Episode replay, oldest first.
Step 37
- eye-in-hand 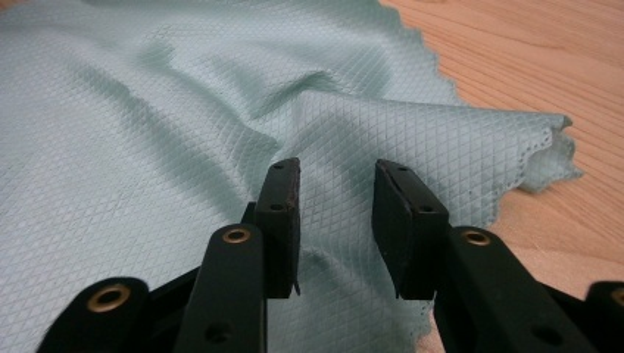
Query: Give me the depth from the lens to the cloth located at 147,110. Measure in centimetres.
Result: 11.6 centimeters
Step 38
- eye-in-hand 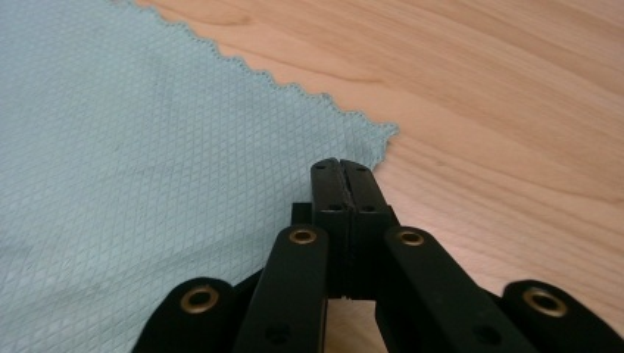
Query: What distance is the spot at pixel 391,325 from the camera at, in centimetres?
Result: 7.0 centimeters
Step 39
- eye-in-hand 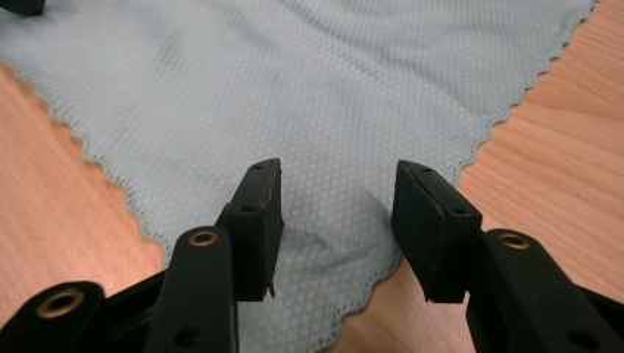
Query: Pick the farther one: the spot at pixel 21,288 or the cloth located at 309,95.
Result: the cloth located at 309,95
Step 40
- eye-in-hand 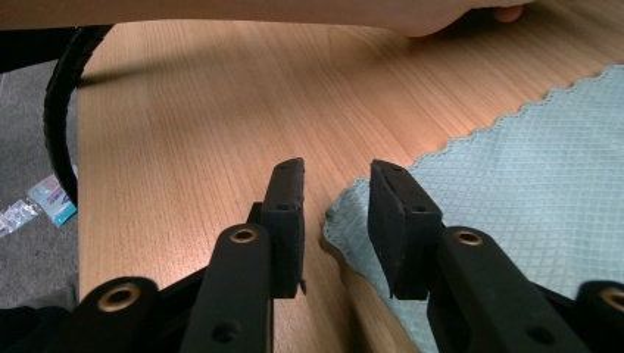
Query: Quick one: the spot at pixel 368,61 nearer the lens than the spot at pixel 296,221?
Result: no
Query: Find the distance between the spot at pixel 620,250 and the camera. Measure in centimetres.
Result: 10.4 centimeters
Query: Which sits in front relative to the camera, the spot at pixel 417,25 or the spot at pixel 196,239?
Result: the spot at pixel 196,239
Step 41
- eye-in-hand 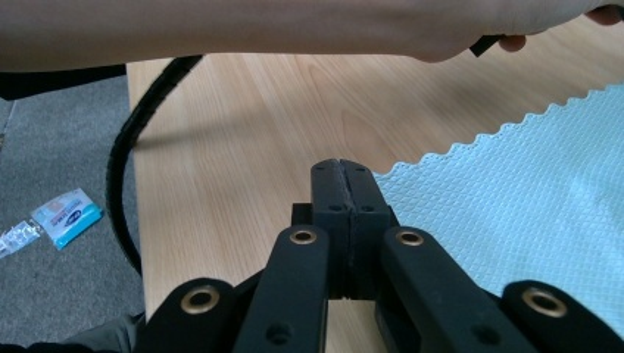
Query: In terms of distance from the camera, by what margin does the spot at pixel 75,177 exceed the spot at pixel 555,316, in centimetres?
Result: 96.6 centimeters
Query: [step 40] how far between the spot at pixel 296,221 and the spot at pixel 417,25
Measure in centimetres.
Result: 12.2 centimeters
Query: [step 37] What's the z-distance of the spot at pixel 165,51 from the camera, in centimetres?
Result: 15.3 centimeters
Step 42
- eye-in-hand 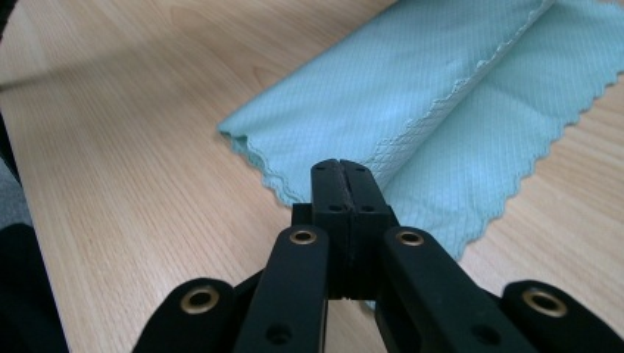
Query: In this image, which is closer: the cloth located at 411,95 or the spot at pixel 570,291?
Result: the spot at pixel 570,291
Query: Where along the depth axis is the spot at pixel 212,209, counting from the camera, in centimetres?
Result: 14.3 centimeters
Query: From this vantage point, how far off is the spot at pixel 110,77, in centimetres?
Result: 21.4 centimeters
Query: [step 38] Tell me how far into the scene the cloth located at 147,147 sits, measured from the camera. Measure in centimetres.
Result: 11.6 centimeters
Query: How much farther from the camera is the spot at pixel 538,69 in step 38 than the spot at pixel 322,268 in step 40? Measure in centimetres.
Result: 4.1 centimeters
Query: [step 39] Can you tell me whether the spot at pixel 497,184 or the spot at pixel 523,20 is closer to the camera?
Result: the spot at pixel 497,184
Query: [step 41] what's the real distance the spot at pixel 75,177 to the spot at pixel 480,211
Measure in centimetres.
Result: 120.1 centimeters
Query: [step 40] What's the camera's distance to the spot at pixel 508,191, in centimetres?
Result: 11.8 centimeters
